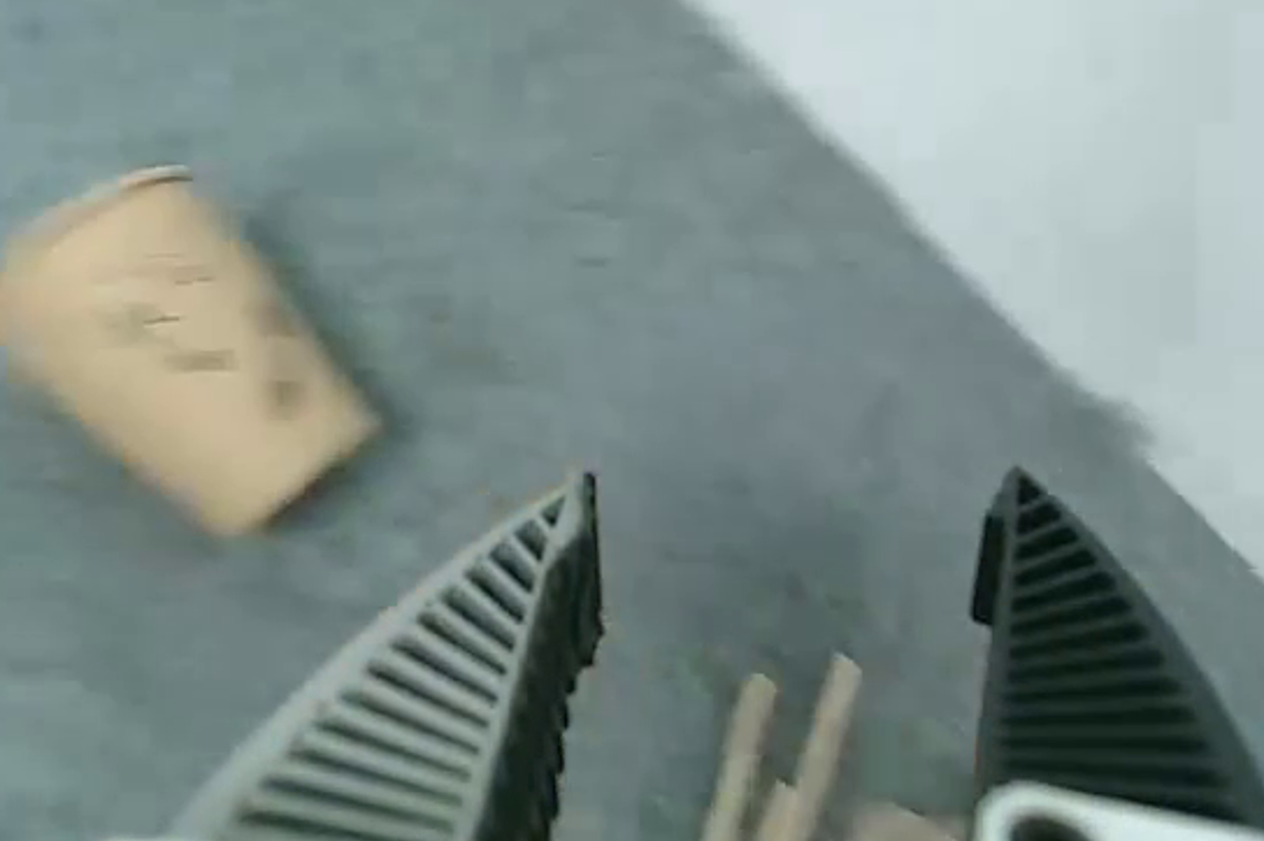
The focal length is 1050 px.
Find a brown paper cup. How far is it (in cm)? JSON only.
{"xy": [182, 382], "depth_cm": 27.9}
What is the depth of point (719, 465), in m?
0.397
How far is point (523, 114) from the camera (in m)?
0.418
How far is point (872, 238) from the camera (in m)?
0.466
